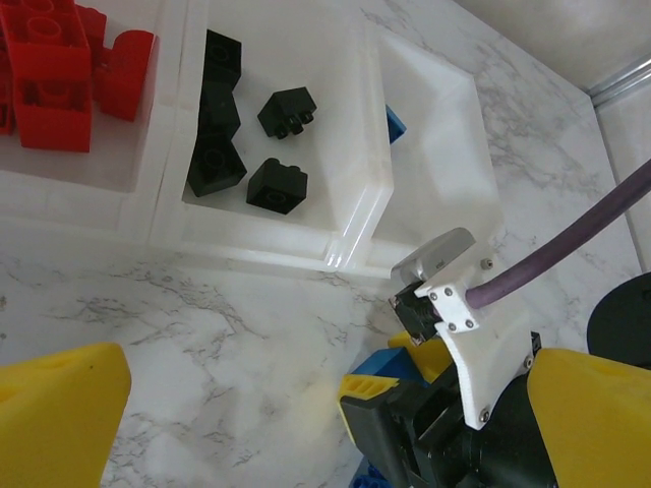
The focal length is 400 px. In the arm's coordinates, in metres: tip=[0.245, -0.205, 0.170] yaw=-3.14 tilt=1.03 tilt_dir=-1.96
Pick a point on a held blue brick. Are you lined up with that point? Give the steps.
Held blue brick: at (392, 364)
Where the gripper would land if it went straight down: (172, 388)
Offset right in the image: about 0.133 m
Offset up in the image: about 0.020 m
Image right, in the arm's axes = (cos(yaw), sin(yaw)) = (cos(-3.14), sin(-3.14)) = (-1.000, -0.002)
Image up, in the arm's axes = (-sin(yaw), cos(yaw)) = (0.002, -1.000)
Move = offset right * image right + offset up * image up = 0.133 * (-1.000, -0.002) + 0.020 * (0.002, -1.000) = (-0.133, -0.020) m
Goal = tip + move = (0.245, -0.205) + (-0.133, -0.020) = (0.112, -0.225) m
Distance to move = sqrt((-0.133)^2 + (-0.020)^2) = 0.134 m
Lined up (within 0.02 m)? 0.134 >= 0.02, so no
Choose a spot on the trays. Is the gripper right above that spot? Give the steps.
Trays: at (356, 219)
Where the gripper would land if it went straight down: (172, 388)
Offset right in the image: about 0.082 m
Offset up in the image: about 0.102 m
Image right, in the arm's axes = (cos(yaw), sin(yaw)) = (cos(-3.14), sin(-3.14)) = (-1.000, -0.002)
Image up, in the arm's axes = (-sin(yaw), cos(yaw)) = (0.002, -1.000)
Move = offset right * image right + offset up * image up = 0.082 * (-1.000, -0.002) + 0.102 * (0.002, -1.000) = (-0.082, -0.102) m
Goal = tip + move = (0.245, -0.205) + (-0.082, -0.102) = (0.163, -0.307) m
Distance to move = sqrt((-0.082)^2 + (-0.102)^2) = 0.131 m
Lined up (within 0.02 m)? 0.131 >= 0.02, so no
